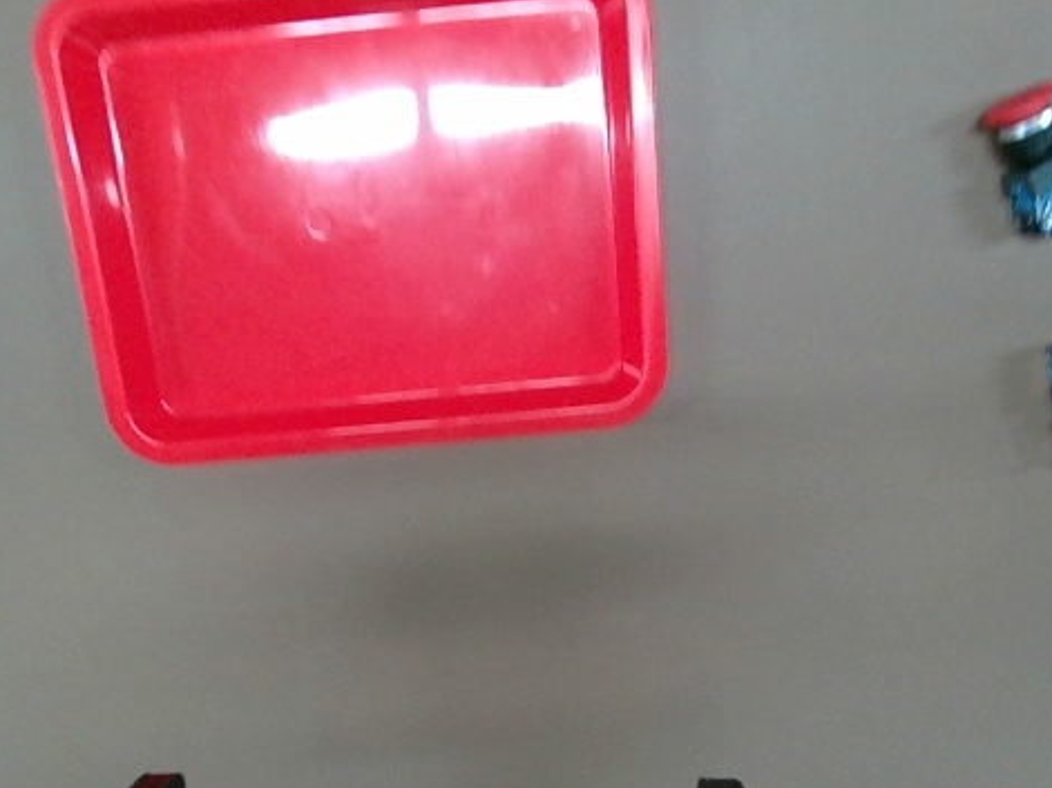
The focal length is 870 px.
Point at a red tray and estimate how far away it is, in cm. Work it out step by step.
Location: (360, 186)
Endpoints: (70, 229), (655, 173)
Apparent size = √((655 − 70)² + (229 − 173)²) = 588 px
Physical size ≈ 32.9 cm
Distance from the camera = focal length × physical size ÷ apparent size = 870 × 32.9 ÷ 588 = 48.7 cm
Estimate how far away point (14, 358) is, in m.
0.529
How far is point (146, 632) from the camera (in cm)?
57.3
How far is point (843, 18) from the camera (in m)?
0.481
